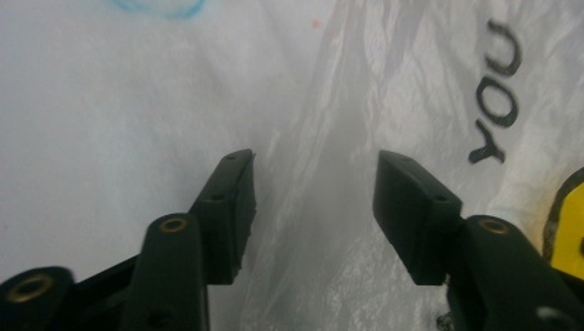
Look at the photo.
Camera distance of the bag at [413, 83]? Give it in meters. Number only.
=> 0.166
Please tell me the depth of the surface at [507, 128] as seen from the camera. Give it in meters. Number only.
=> 0.169
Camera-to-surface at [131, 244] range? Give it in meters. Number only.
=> 0.114
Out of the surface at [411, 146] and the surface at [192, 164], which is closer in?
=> surface at [192, 164]
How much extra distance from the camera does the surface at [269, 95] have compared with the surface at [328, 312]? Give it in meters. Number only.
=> 0.029
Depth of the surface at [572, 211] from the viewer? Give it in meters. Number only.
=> 0.149
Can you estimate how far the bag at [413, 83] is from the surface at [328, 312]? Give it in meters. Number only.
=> 0.126
